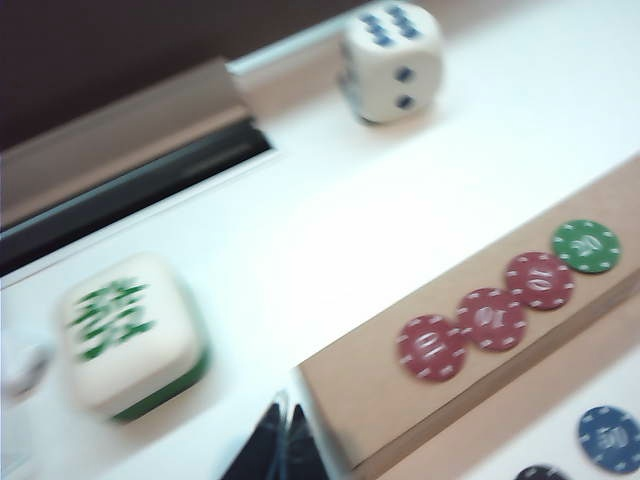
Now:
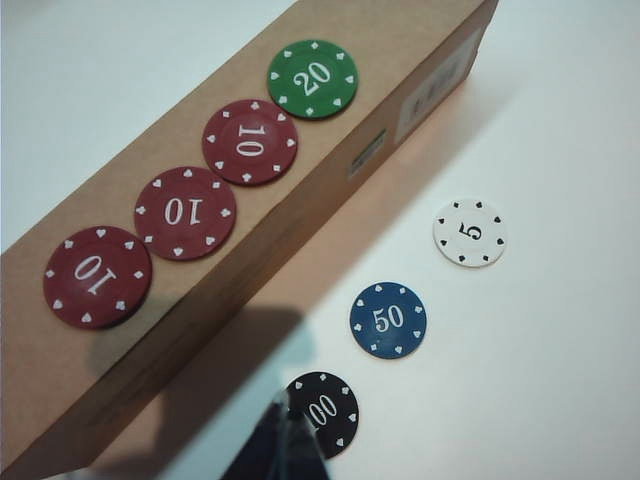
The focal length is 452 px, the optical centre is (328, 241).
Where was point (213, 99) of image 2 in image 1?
[512, 247]
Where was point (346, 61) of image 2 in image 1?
[612, 238]
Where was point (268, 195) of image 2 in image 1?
[550, 318]
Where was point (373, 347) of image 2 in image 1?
[598, 458]
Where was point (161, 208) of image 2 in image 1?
[476, 311]
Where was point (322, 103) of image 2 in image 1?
[594, 263]
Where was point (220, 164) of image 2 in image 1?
[518, 291]
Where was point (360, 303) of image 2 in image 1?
[589, 418]
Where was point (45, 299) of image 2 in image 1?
[395, 354]
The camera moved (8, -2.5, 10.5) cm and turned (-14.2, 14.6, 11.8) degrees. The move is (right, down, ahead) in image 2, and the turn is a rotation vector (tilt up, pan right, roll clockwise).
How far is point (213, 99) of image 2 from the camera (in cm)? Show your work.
Match in image 1: (512, 247)
Lens distortion: small
With the camera's turn undone = (512, 247) rotated by (14.2, -14.6, -11.8) degrees = (378, 111)
Shift in x = 378 - 213 = 165 px
Pixels from centre = 378 - 328 = 50 px
Depth = (focal length × move right - pixels from centre × move ahead) / shift = (452 × 8 - 50 × 10.5) / 165 = (3616 - 525) / 165 = 3091 / 165 = 18.7 cm
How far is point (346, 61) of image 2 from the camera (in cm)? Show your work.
Match in image 1: (612, 238)
Lens distortion: small
With the camera's turn undone = (612, 238) rotated by (14.2, -14.6, -11.8) degrees = (463, 87)
Shift in x = 463 - 346 = 117 px
Pixels from centre = 463 - 328 = 135 px
Depth = (focal length × move right - pixels from centre × move ahead) / shift = (452 × 8 - 135 × 10.5) / 117 = (3616 - 1417.5) / 117 = 2198.5 / 117 = 18.8 cm
